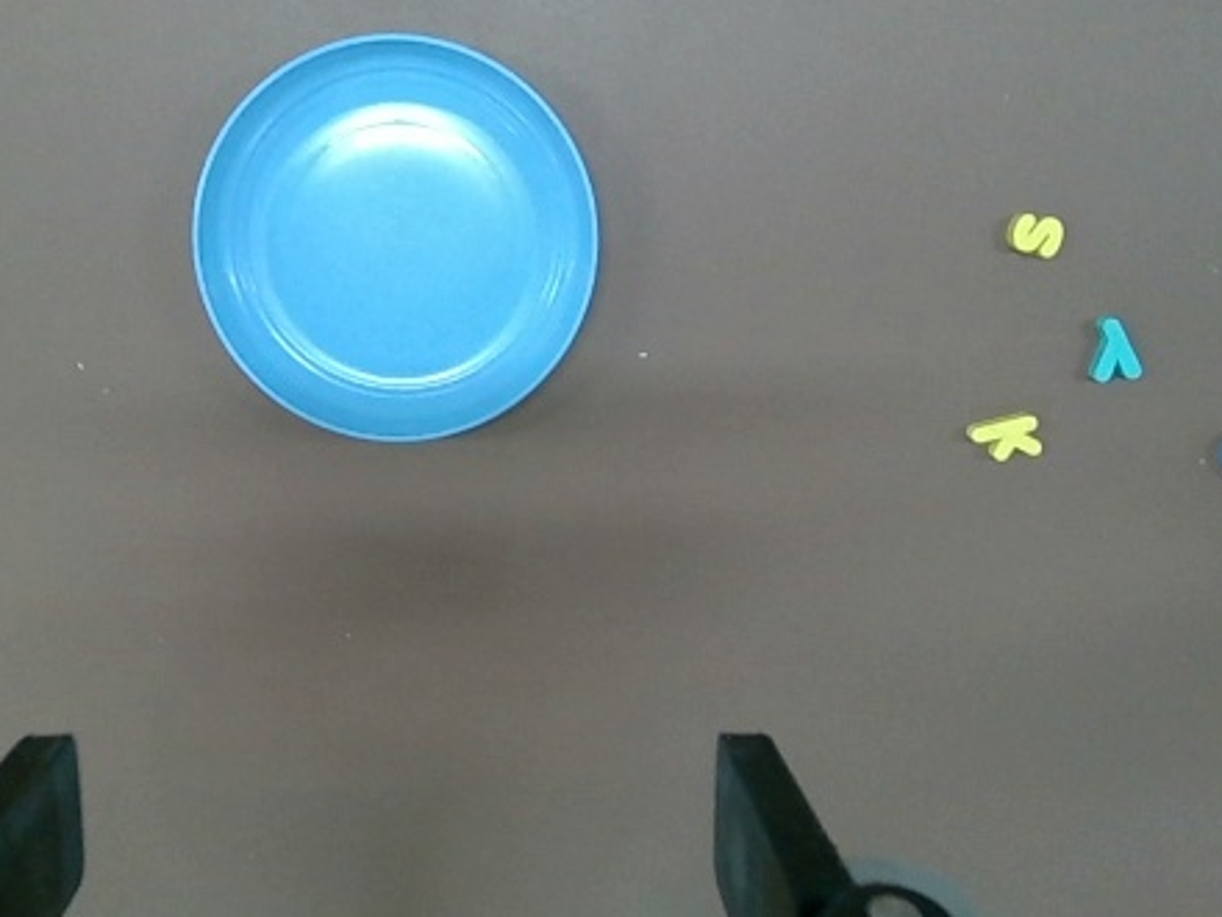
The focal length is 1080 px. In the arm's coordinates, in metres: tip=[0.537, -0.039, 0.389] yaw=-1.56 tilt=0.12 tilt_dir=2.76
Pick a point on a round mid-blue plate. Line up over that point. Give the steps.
Round mid-blue plate: pixel (395, 207)
Spot straight below the gripper: (485, 319)
Gap right in the image ~ -0.044 m
Gap up in the image ~ 0.056 m
Image right, in the arm's axes = (cos(yaw), sin(yaw)) = (cos(-1.56), sin(-1.56)) = (0.011, -1.000)
Image up, in the arm's axes = (-sin(yaw), cos(yaw)) = (1.000, 0.011)
Move = gap right * image right + gap up * image up = -0.044 * (0.011, -1.000) + 0.056 * (1.000, 0.011) = (0.056, 0.045) m
New position = tip + move = (0.537, -0.039) + (0.056, 0.045) = (0.593, 0.006) m
Length of the move = sqrt(0.056**2 + 0.045**2) = 0.072 m
Lined up before moving (within 0.02 m)? 0.072 >= 0.02, so no
